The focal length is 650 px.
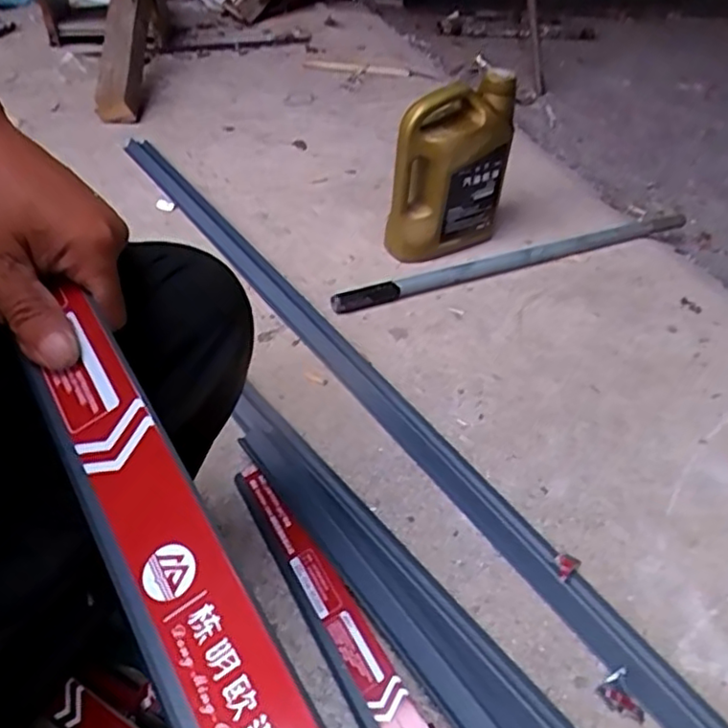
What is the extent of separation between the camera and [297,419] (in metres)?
0.808

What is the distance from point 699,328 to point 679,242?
0.256 meters

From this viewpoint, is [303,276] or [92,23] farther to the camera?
[92,23]

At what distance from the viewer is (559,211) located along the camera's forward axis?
1158 millimetres

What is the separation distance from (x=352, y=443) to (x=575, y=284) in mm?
463

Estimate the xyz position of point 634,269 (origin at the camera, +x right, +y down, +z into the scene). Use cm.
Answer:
(43.5, -15.2, 104.1)

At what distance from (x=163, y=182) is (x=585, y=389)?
768 millimetres

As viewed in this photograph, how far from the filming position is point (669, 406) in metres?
0.842

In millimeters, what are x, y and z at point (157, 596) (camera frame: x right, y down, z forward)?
(-82, 93, 258)

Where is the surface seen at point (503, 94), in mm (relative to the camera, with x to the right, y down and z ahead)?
(188, -364, 875)

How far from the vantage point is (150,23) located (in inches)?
55.94

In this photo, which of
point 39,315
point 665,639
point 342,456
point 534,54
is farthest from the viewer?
point 534,54

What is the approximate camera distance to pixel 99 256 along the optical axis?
34.7 centimetres

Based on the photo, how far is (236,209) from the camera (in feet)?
3.682

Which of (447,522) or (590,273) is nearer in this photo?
(447,522)

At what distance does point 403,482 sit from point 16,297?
20.15 inches

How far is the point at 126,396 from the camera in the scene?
1.020ft

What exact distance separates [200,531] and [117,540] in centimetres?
3.7

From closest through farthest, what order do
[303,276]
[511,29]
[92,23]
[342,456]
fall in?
1. [342,456]
2. [303,276]
3. [92,23]
4. [511,29]

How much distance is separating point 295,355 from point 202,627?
64.8cm

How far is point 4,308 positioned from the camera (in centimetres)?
32.3

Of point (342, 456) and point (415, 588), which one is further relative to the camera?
point (342, 456)

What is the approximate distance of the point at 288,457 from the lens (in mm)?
732
